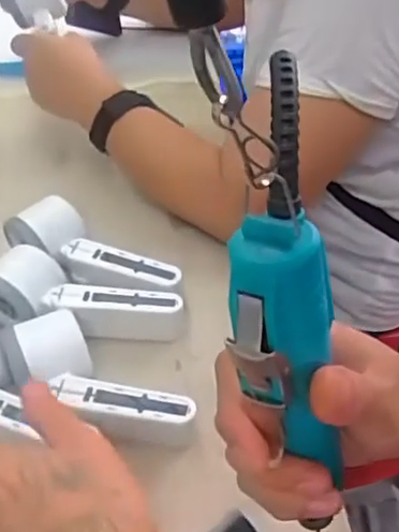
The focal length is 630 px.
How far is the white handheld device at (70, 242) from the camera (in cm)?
54.9
